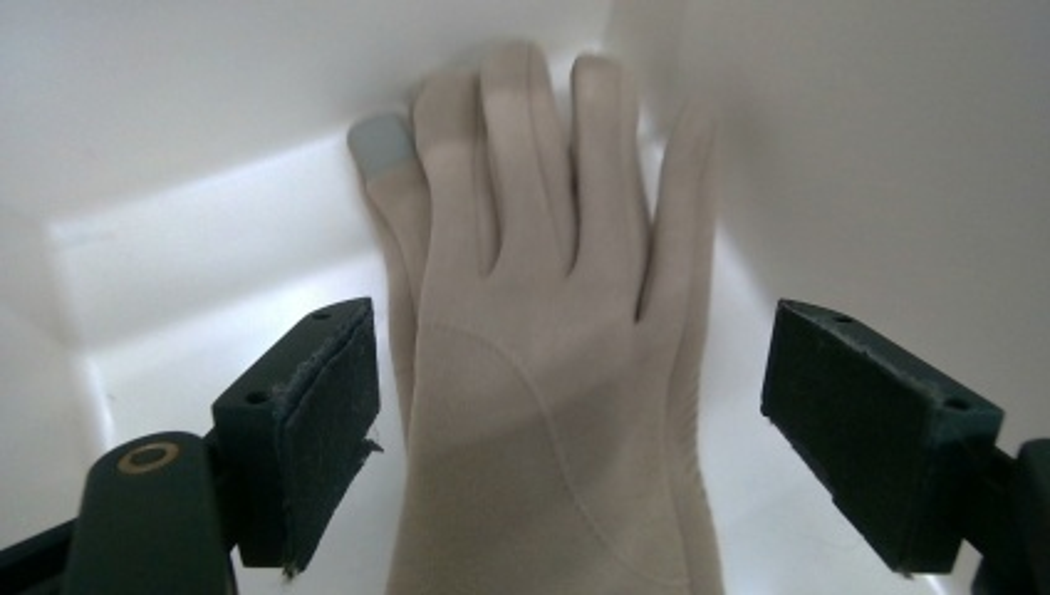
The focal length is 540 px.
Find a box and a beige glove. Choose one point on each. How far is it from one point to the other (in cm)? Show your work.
Box: at (186, 249), depth ≈ 18.7 cm
Beige glove: at (546, 308), depth ≈ 17.5 cm
Offset in the image plane ≈ 12.7 cm
Depth offset = 18.7 − 17.5 = 1.2 cm
Total distance = √(offset in the image plane² + depth offset²) = √(12.7² + 1.2²) = 12.8 cm
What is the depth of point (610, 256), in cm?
18.4
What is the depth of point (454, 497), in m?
0.149
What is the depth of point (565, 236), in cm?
18.7
